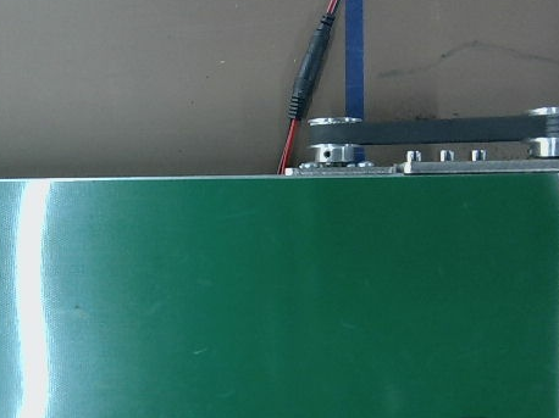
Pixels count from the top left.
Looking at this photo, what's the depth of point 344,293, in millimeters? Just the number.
262
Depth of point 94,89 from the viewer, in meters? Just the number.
0.321
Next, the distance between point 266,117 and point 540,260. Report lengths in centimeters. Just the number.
15.7
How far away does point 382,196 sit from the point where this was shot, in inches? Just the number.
10.2
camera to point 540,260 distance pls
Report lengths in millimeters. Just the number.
261
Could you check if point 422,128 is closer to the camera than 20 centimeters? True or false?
false
